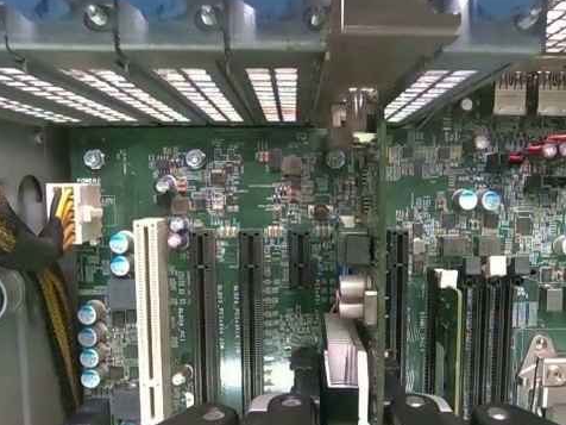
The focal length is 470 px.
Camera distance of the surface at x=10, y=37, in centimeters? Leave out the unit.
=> 9.1
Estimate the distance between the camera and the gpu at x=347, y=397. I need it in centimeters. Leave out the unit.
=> 11.3
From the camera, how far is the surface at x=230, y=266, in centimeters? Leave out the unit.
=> 20.1
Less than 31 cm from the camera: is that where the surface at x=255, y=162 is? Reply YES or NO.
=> YES.
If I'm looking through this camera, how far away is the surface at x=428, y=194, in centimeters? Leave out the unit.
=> 19.7
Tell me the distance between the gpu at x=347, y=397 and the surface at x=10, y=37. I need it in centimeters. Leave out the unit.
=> 10.5
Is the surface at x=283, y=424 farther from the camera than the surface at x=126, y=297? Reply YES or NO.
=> NO.
